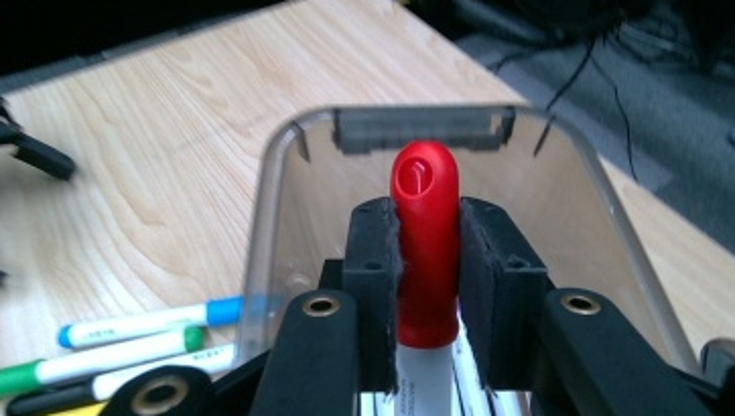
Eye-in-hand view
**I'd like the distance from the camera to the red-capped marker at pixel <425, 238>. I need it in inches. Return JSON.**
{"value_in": 3.8}

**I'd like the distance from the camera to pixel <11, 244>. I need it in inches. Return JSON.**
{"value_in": 13.0}

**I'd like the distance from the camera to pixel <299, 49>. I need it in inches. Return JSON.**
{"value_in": 18.4}

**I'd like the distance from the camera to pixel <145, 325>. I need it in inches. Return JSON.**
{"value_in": 11.1}

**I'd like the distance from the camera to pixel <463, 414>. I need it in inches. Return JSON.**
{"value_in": 9.7}

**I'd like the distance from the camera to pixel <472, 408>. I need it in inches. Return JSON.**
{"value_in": 9.8}

